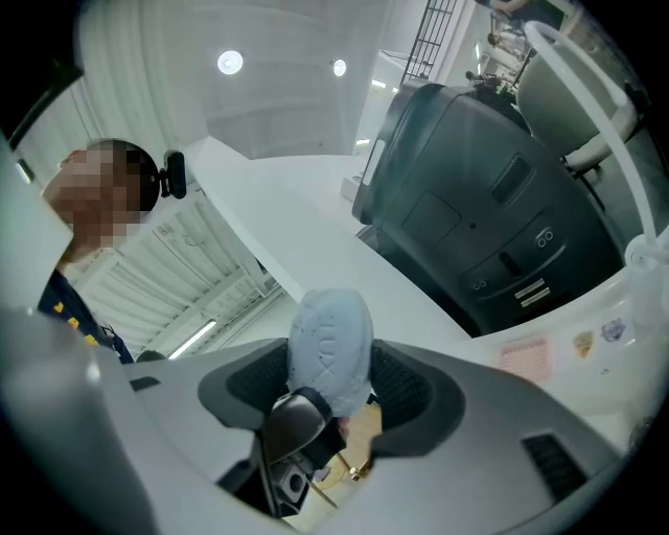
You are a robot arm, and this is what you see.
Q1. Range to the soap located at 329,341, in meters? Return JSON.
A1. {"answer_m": 0.09}

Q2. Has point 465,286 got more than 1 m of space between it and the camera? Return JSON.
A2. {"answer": false}

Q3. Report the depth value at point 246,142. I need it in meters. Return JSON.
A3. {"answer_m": 2.57}

